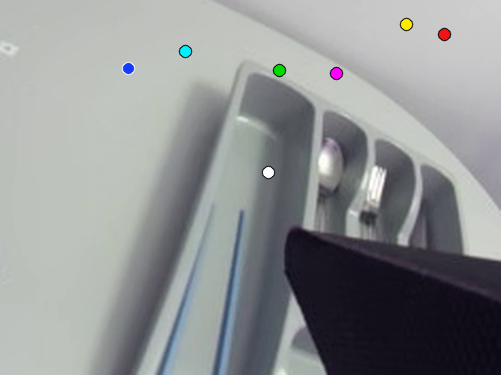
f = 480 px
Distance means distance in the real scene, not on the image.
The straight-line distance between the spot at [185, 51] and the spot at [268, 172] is 17 centimetres.
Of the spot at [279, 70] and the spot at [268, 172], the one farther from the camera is the spot at [279, 70].
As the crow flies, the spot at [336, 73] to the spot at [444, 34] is 18 centimetres.
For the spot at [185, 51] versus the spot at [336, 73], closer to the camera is the spot at [185, 51].
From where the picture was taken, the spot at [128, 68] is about 46 centimetres away.
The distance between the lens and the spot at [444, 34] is 65 centimetres.
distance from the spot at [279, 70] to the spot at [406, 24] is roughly 22 centimetres
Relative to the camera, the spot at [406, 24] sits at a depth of 64 centimetres.
